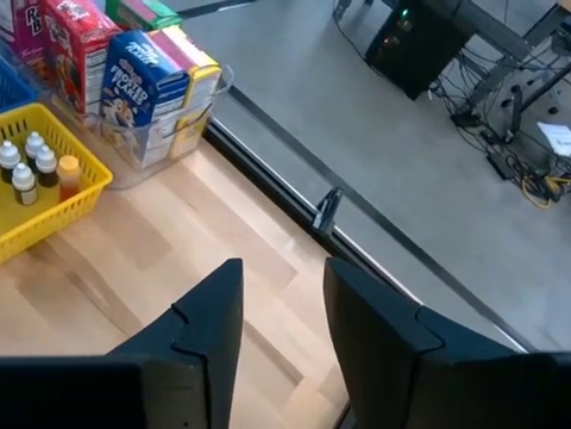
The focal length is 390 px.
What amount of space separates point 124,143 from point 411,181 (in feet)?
6.37

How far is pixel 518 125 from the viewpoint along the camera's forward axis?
2802 millimetres

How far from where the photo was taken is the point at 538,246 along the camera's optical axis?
2.27m

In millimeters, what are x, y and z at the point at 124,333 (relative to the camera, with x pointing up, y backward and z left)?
(-103, -326, 140)

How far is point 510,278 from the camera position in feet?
6.63

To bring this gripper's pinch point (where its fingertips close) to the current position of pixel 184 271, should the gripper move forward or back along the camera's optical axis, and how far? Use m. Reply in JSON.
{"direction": "forward", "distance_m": 0.273}

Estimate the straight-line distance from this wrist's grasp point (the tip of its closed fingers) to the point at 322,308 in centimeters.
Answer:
32.8

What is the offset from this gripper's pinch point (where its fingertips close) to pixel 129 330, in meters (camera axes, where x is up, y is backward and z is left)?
(-0.084, -0.220, 0.139)

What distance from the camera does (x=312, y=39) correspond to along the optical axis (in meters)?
2.60

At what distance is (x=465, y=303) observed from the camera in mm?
1792

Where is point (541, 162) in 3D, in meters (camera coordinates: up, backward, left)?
(0.355, -2.779, -1.751)

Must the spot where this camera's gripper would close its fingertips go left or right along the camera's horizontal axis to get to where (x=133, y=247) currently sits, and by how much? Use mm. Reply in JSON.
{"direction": "left", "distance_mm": 152}

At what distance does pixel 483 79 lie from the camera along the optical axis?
111.71 inches

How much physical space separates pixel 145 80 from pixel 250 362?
10.82 inches

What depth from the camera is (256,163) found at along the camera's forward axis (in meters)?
0.48

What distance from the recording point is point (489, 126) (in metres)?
2.80

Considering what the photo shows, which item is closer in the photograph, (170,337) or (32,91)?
(170,337)

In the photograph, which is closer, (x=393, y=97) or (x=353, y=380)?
(x=353, y=380)

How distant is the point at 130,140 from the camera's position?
1.289 feet

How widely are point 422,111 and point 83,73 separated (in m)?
2.58

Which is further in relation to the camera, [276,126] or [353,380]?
[276,126]

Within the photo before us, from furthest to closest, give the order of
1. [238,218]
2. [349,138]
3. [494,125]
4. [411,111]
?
[494,125] → [411,111] → [349,138] → [238,218]

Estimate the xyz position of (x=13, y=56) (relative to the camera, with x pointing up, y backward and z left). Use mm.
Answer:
(160, -368, 275)

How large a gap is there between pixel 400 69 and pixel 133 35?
2552mm

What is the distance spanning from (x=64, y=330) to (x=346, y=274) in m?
0.30

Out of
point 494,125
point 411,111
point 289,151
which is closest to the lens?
point 289,151

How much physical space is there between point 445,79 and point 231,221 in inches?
114.68
